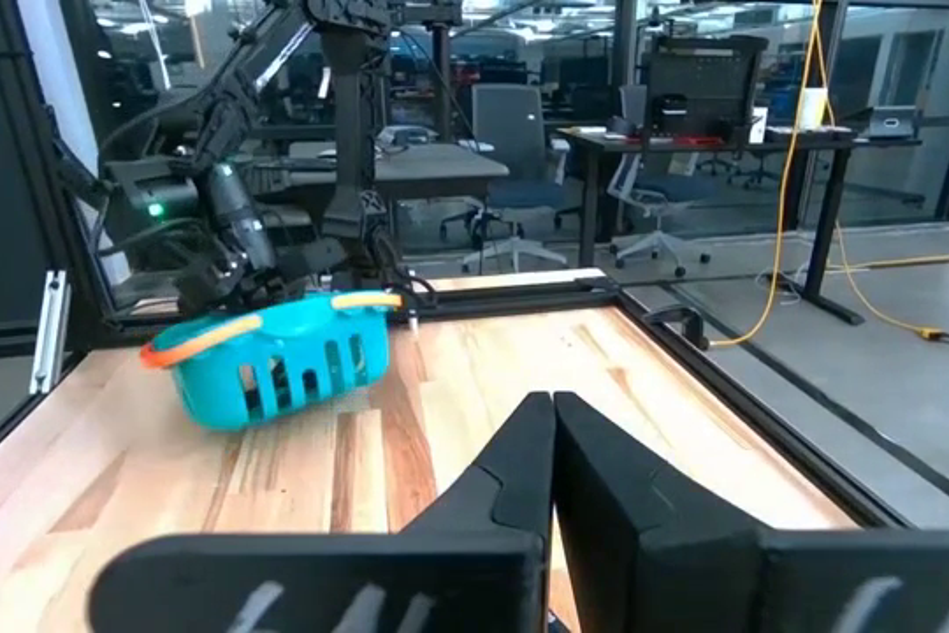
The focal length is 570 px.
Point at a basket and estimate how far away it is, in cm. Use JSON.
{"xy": [264, 363], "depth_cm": 50.7}
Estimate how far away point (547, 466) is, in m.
0.074
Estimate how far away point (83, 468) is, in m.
0.506
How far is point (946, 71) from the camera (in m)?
4.358
